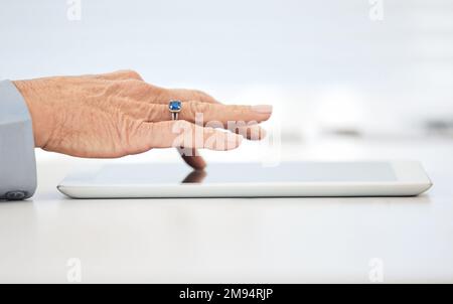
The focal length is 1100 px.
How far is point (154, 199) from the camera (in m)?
0.706
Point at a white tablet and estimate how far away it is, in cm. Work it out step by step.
Location: (248, 179)
Opposite edges: (60, 182), (429, 179)
Apparent size = √((429 − 60)² + (182 − 179)²) = 369 px
Physical size ≈ 23.8 cm
Distance = focal length × physical size ÷ apparent size = 1100 × 23.8 ÷ 369 = 70.9 cm
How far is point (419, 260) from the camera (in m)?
0.560
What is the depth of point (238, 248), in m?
0.585
